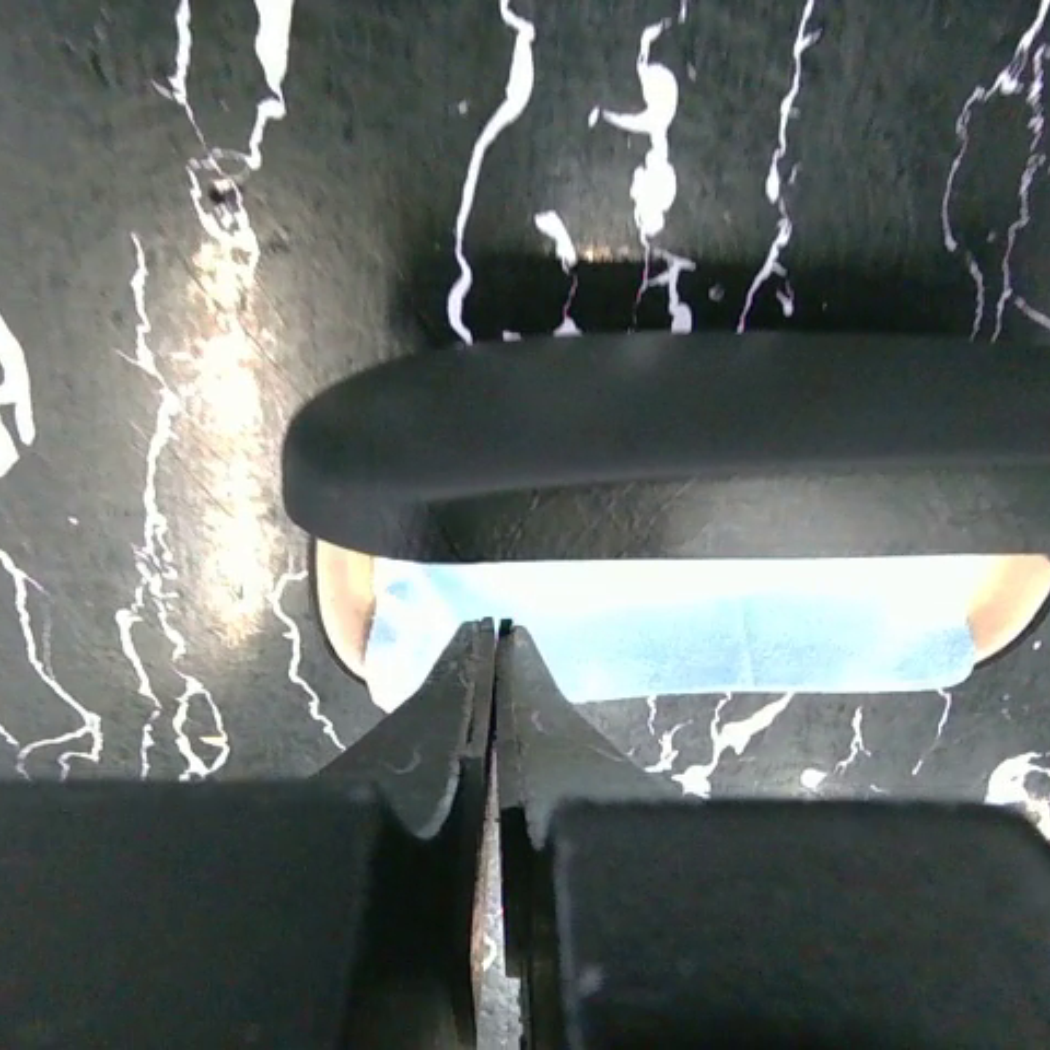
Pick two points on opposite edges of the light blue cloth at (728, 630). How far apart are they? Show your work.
Real size: about 12.7 cm
Endpoints: (370, 634), (967, 629)
Size in the image = sqrt((967 - 370)^2 + (634 - 629)^2) = 597 px
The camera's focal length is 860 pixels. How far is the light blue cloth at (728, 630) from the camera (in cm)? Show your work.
Distance = focal length * real size / size in the image = 860 * 12.7 / 597 = 18.3 cm
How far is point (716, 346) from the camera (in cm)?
13.9
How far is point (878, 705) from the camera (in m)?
0.21
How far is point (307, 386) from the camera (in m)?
0.17
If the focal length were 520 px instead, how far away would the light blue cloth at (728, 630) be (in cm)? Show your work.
Distance = focal length * real size / size in the image = 520 * 12.7 / 597 = 11.1 cm
